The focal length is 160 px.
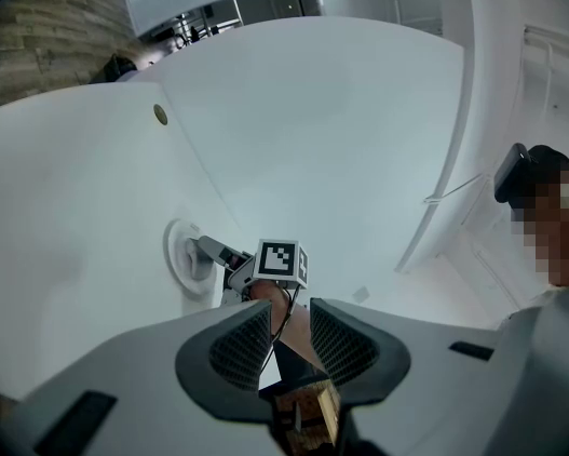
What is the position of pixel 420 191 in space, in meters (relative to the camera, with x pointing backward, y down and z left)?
(-0.936, -0.249, -0.977)

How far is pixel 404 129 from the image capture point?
0.584m

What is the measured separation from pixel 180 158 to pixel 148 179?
176 millimetres

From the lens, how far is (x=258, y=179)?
624mm

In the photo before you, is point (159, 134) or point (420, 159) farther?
point (420, 159)

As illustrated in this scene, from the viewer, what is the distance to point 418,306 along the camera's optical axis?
170.0 centimetres

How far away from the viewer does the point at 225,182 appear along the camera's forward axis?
1.956ft

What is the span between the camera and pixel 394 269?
193.4cm

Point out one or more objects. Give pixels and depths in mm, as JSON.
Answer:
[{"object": "plate", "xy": [176, 252], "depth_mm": 275}]

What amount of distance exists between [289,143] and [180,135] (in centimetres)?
36.8

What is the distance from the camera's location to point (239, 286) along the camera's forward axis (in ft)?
0.843

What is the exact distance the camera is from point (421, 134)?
61.7cm

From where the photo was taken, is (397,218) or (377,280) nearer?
(397,218)

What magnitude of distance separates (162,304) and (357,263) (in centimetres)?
148.8

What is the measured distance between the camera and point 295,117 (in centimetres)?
48.6

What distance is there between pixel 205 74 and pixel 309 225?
78.6 cm

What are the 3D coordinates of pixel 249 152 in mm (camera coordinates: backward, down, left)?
(-542, -267, 126)

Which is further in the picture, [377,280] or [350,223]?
[377,280]
